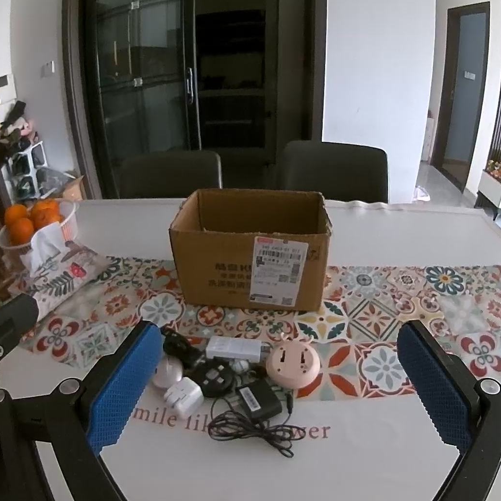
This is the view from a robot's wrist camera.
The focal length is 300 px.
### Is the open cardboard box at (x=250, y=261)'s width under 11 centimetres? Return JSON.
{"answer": false}

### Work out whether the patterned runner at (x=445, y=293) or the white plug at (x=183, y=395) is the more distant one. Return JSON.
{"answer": "patterned runner"}

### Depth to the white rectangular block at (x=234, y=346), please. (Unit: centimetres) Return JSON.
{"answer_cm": 40}

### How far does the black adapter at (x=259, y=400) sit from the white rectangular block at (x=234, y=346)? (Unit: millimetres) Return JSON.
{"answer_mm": 97}

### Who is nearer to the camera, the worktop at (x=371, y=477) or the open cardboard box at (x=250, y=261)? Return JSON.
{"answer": "worktop"}

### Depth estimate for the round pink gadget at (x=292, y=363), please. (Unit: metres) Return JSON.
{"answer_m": 0.37}

